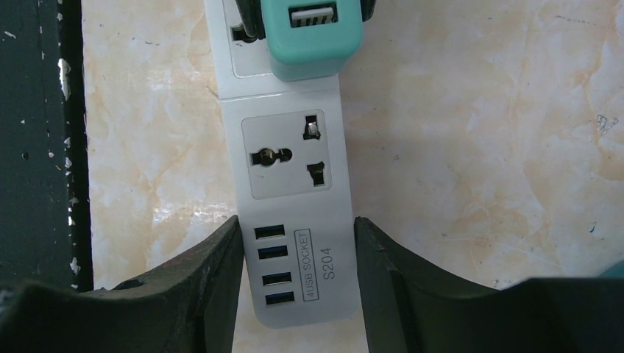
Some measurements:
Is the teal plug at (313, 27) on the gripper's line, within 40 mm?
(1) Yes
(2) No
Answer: (2) No
